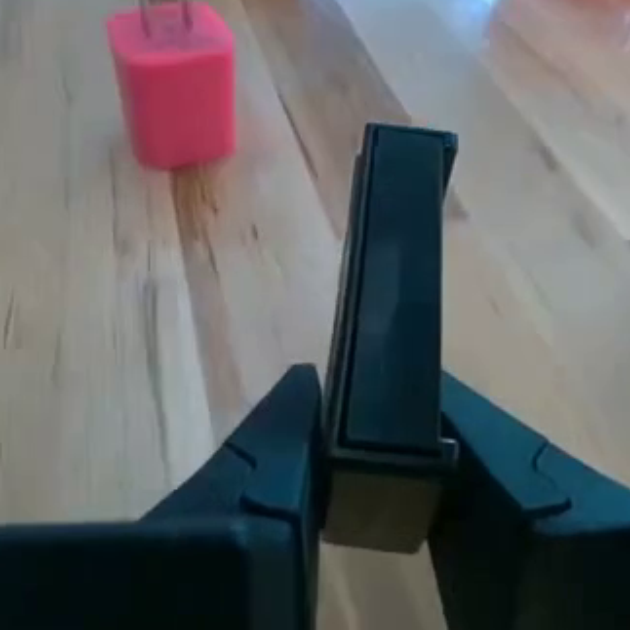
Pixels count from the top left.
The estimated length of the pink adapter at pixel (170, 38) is 4.8 centimetres.
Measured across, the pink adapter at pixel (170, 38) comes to 3.3 centimetres.
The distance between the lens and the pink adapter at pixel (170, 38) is 18.3 centimetres.
